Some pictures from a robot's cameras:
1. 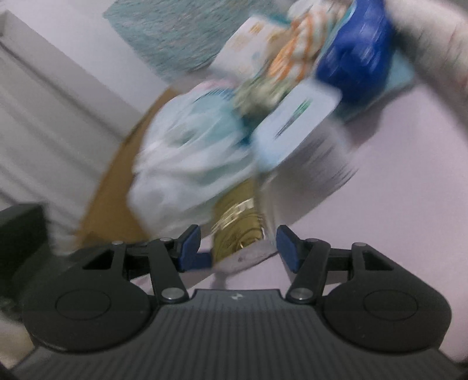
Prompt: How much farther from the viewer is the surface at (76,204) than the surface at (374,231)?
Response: ~1135 mm

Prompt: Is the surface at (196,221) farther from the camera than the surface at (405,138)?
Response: yes

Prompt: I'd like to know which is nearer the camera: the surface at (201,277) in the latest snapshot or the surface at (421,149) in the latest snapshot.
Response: the surface at (421,149) in the latest snapshot

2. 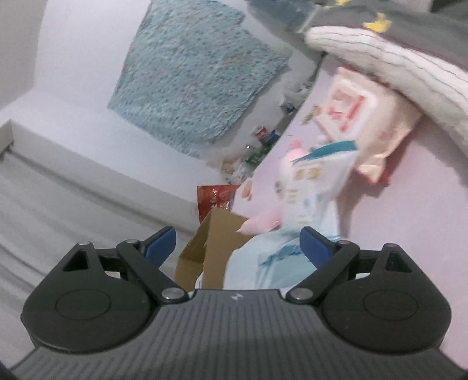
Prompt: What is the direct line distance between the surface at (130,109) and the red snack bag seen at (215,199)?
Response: ~1207 mm

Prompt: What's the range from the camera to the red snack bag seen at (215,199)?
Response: ~1763 mm

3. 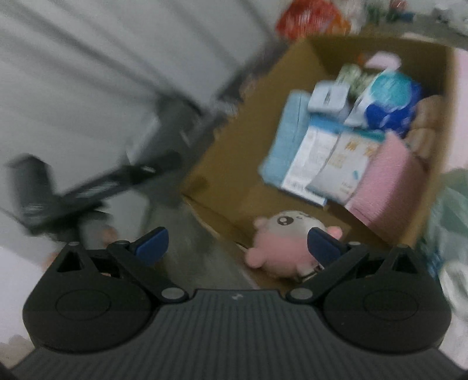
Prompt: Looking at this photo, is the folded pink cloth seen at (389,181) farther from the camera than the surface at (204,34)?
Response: no

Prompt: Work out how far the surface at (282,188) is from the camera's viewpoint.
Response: ~340 mm

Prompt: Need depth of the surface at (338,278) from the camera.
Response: ~61 mm

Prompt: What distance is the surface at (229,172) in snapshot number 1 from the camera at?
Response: ~207 mm

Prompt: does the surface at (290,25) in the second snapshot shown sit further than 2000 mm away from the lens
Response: no

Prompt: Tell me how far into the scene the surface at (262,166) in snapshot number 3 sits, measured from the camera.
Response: ~389 mm

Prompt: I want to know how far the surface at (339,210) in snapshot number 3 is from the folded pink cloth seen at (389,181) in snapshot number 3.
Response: ~93 mm

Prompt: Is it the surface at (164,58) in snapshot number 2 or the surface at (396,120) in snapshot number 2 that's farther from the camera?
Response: the surface at (164,58) in snapshot number 2

